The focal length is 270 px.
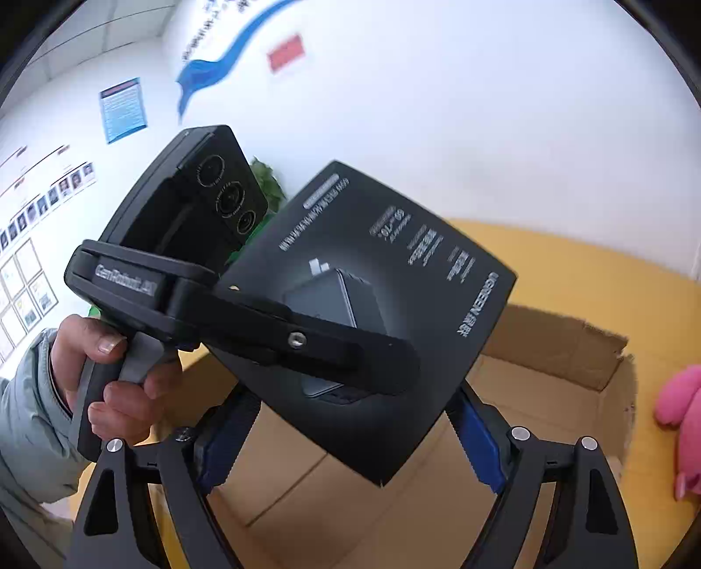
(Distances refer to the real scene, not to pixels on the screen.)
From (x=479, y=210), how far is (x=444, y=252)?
70.5 centimetres

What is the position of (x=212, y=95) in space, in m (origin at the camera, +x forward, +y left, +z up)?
(1.139, 0.859, 1.304)

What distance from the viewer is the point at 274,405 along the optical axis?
3.52 inches

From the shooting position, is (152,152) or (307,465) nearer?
(307,465)

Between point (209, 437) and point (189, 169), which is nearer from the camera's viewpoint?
point (209, 437)

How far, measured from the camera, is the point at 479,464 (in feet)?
0.245

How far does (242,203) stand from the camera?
12.5cm

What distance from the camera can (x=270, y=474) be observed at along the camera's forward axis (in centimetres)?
24.7

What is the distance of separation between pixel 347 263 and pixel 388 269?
0.054 ft

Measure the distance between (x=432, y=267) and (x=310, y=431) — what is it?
8.0 centimetres

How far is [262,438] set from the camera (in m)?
0.288

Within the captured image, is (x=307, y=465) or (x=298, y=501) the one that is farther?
(x=307, y=465)

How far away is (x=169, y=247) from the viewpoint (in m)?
0.099

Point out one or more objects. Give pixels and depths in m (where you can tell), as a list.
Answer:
- pink plush [684, 420]
- yellow table [592, 272]
- cardboard box [548, 363]: 0.260 m

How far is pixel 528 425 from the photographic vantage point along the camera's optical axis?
22.0cm

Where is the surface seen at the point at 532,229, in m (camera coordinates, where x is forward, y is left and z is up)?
(0.591, -0.496, 0.202)

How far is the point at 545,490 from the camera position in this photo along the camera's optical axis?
0.156m

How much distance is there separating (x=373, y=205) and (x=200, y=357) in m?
0.285
